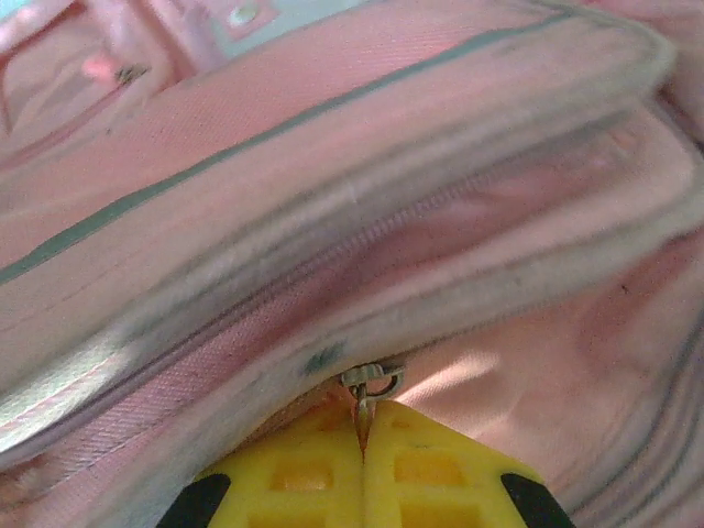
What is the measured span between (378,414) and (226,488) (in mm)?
32

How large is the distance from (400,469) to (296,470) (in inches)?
0.65

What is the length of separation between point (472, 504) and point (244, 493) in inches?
1.21

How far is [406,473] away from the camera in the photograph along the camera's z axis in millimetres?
68

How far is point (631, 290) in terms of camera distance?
6.00 inches

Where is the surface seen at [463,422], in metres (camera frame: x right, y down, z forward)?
(0.038, 0.053, 0.148)

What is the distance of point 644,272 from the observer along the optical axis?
0.151m

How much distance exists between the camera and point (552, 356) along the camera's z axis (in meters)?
0.151

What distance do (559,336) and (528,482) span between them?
0.104 m

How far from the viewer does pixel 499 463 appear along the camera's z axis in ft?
0.214

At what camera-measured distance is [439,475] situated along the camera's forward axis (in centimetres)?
6.9

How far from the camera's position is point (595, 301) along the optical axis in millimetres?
154

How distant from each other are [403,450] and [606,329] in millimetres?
117

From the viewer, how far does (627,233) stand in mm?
129

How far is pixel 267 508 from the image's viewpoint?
58mm

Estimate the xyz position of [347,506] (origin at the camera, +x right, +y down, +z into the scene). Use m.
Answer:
(-0.001, 0.031, 0.056)

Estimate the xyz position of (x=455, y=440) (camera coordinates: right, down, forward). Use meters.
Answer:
(0.017, 0.029, 0.073)

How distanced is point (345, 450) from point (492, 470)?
0.023 m
